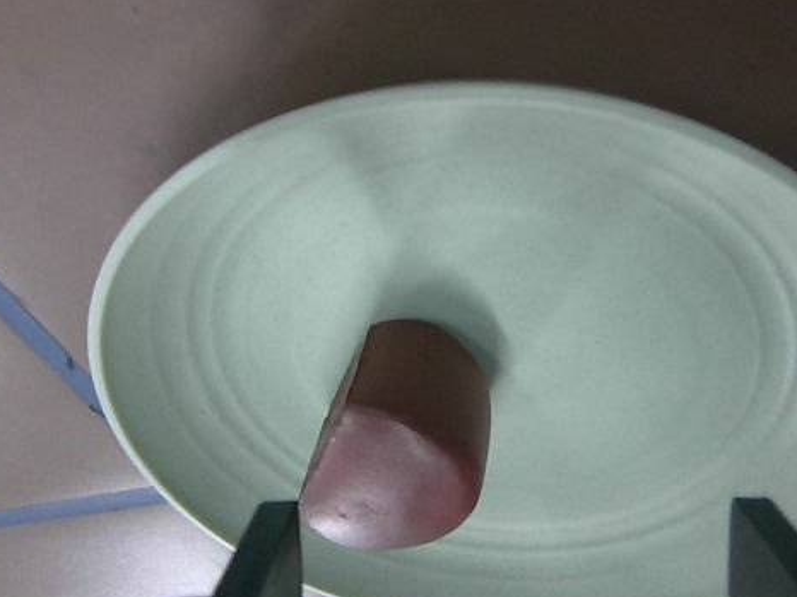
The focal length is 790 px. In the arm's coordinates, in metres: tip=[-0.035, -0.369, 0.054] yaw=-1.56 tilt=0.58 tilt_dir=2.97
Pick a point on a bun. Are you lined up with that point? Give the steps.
Bun: pixel (401, 437)
Where the gripper would land: (522, 334)
Error right in the image: about -0.026 m
Error up in the image: about -0.001 m
Image right, in the arm's axes = (cos(yaw), sin(yaw)) = (cos(-1.56), sin(-1.56)) = (0.011, -1.000)
Image up, in the arm's axes = (-sin(yaw), cos(yaw)) = (1.000, 0.011)
Move = error right * image right + error up * image up = -0.026 * (0.011, -1.000) + (-0.001) * (1.000, 0.011) = (-0.001, 0.026) m
New position = tip + move = (-0.035, -0.369) + (-0.001, 0.026) = (-0.036, -0.343) m
Distance to move = sqrt((-0.001)^2 + 0.026^2) = 0.026 m
Lined up (within 0.02 m)? 0.026 >= 0.02, so no
